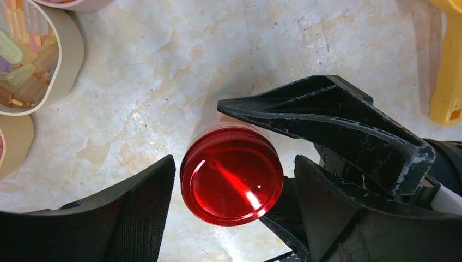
Robot, is the yellow scoop under 60 centimetres from your finger tips? Return a boolean. true
